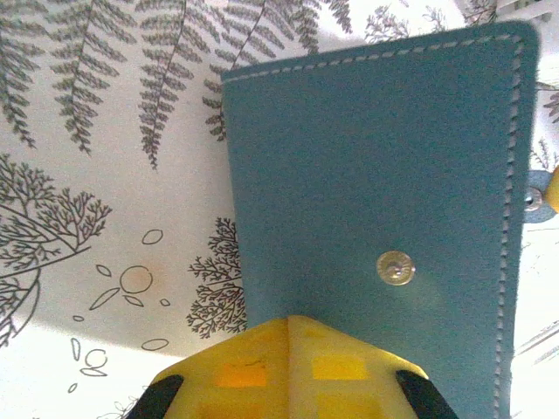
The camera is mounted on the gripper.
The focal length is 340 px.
**What's the camera's distance to the metal snap at pixel column 395, row 268?**
81 millimetres

**What depth would a depth sensor at the camera report for the spot at pixel column 524, row 353?**
213 millimetres

**I want to know how far the spot at pixel column 323, row 285 is from the camera.**
91 millimetres

**is the spot at pixel column 246, row 221 nearer to camera compared to the spot at pixel column 474, row 196
(Y/N)**
N

**Need depth of the spot at pixel column 199, row 129 from the camera.**
106 millimetres

**I want to know how far the spot at pixel column 199, row 129 is from the metal snap at pixel column 395, row 268.**
70 millimetres

**Could you tell me how far apart the spot at pixel column 524, row 353 and the spot at pixel column 474, row 196 really are?**
204 millimetres

